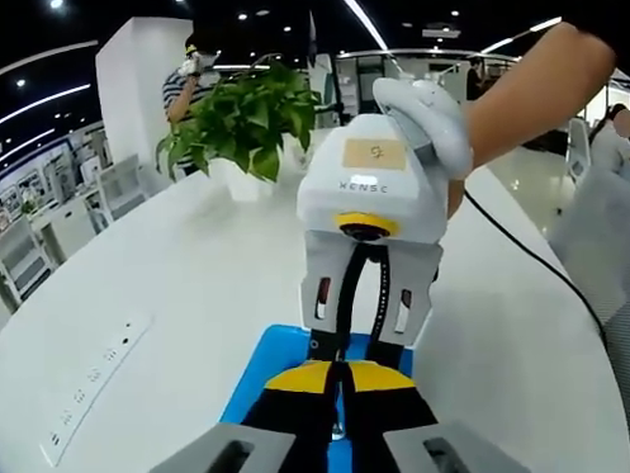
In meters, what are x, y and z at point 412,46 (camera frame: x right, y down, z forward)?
(1.969, -4.083, 4.373)

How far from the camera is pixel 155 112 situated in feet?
7.58

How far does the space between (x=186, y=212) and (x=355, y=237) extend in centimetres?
67.3

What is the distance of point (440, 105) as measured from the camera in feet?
0.31

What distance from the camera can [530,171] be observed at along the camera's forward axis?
2775 mm

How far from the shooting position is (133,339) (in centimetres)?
28.8

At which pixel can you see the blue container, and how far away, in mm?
[256, 373], 190 mm

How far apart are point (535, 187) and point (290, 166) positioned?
3.09m

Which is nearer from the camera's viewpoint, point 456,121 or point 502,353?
point 456,121

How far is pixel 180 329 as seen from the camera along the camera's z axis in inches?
11.85

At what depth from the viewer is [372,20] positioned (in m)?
3.61

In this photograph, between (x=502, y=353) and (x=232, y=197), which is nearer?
(x=502, y=353)

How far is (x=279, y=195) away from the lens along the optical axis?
652 mm

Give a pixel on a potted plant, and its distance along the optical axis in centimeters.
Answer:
(244, 119), 48.8 centimeters

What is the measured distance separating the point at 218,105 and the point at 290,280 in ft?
1.34

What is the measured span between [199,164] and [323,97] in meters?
1.48

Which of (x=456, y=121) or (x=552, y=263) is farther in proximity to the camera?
(x=552, y=263)

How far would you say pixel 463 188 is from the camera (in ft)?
0.55

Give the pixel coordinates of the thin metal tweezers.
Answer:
(337,417)

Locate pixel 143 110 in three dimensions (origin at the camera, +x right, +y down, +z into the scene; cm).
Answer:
(-184.9, -132.5, 219.6)
